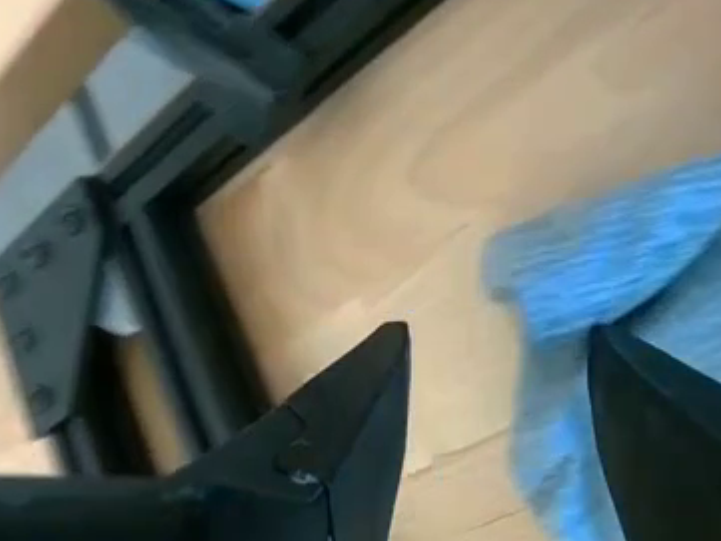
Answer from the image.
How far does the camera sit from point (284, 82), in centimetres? 15.7
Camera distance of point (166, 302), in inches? 7.3
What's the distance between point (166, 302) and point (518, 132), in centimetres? 10.5
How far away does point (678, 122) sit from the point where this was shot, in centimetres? 12.9
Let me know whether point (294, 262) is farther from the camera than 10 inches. No
